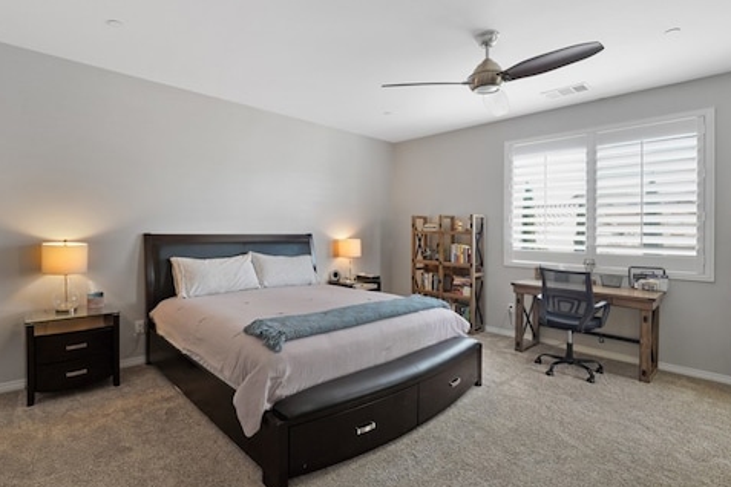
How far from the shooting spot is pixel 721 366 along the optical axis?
3750mm

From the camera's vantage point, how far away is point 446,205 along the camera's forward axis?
5.66 m

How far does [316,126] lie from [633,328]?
4.30 meters

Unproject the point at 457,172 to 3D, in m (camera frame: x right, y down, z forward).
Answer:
(1.26, -1.01, 5.54)

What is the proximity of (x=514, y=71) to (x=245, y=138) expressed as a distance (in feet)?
9.84

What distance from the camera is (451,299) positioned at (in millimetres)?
5320

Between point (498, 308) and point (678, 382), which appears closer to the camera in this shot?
point (678, 382)

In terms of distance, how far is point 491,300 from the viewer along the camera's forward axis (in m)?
5.26

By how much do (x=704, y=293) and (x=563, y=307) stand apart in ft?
4.06

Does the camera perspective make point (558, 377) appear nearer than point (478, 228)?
Yes

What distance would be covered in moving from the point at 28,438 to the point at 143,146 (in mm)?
2545

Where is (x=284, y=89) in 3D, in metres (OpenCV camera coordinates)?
(-0.84, -1.58, 3.89)

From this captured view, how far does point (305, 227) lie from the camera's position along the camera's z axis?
517 centimetres

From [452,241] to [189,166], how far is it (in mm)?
3506

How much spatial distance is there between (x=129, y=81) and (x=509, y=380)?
14.6ft

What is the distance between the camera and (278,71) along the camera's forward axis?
11.3 ft

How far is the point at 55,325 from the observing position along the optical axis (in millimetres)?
2881

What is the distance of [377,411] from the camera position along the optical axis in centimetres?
233

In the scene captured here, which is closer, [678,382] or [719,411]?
[719,411]

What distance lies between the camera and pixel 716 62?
342 cm

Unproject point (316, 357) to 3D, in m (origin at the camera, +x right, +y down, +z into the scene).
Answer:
(-0.29, 0.65, 2.23)

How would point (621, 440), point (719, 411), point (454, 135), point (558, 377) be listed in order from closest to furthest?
point (621, 440)
point (719, 411)
point (558, 377)
point (454, 135)

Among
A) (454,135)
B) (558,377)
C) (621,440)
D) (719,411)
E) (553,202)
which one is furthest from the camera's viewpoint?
(454,135)
